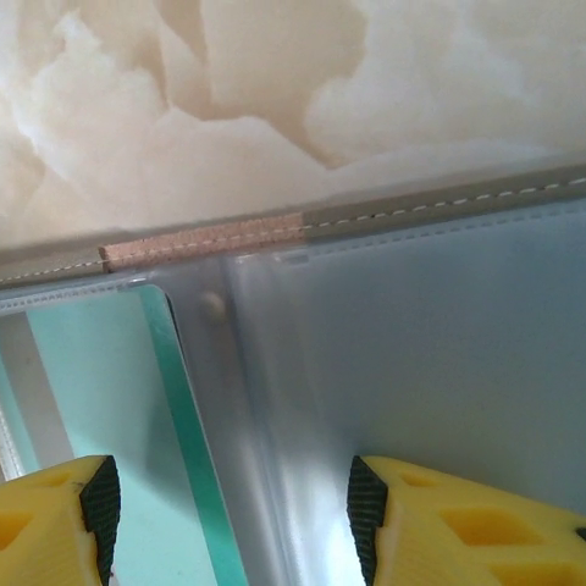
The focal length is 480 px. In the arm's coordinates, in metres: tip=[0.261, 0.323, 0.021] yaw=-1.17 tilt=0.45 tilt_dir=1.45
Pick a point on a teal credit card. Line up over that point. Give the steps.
Teal credit card: at (88, 375)
Where the gripper would land: (252, 457)
Gap right in the picture ≈ -0.040 m
Gap up in the picture ≈ 0.014 m
Picture right, in the arm's axes = (cos(yaw), sin(yaw)) = (cos(-1.17), sin(-1.17)) = (0.390, -0.921)
Picture up, in the arm's axes = (-sin(yaw), cos(yaw)) = (0.921, 0.390)
Move = gap right · picture right + gap up · picture up = -0.040 · (0.390, -0.921) + 0.014 · (0.921, 0.390) = (-0.003, 0.042) m
Target = tip + move = (0.261, 0.323) + (-0.003, 0.042) = (0.258, 0.365) m
Distance to move = √((-0.003)² + 0.042²) = 0.042 m
Lined up before moving (within 0.02 m)? 0.042 ≥ 0.02, so no
